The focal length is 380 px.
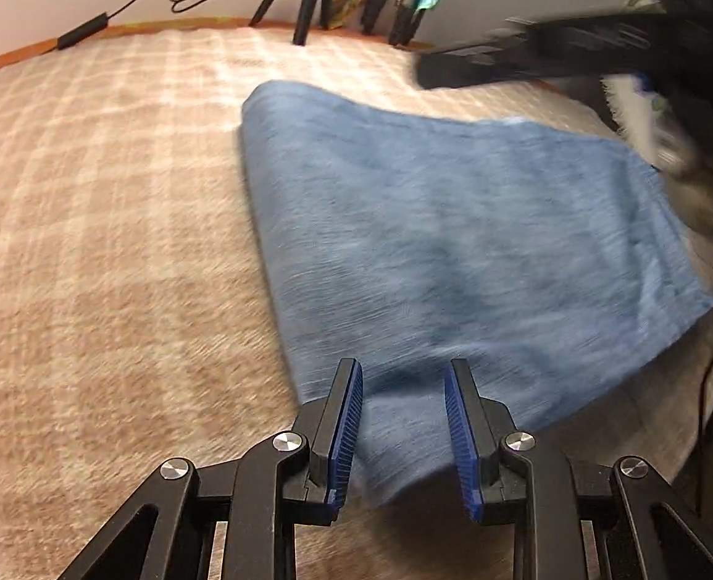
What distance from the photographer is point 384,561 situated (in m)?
0.11

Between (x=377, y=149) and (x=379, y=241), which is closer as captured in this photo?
(x=379, y=241)

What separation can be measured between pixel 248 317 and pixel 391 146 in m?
0.14

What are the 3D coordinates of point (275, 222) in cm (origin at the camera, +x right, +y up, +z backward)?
(-3.6, 2.9, -16.5)

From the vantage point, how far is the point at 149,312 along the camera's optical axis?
5.38 inches

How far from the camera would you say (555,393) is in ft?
0.45

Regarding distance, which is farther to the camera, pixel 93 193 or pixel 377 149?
pixel 377 149

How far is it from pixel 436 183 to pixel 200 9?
376 millimetres

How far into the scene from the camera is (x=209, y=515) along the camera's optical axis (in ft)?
0.22

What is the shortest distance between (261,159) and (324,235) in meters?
0.06

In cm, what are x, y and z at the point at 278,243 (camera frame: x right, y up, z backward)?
(-3.3, 1.9, -15.9)

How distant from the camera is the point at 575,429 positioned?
0.16 metres

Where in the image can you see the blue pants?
(447, 245)

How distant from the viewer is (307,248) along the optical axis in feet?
0.50

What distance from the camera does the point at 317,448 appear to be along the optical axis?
78 mm

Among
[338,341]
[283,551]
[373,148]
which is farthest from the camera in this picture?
[373,148]

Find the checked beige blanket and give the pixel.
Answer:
(71,231)

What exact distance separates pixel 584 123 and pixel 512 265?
537 mm

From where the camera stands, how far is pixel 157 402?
11.9cm
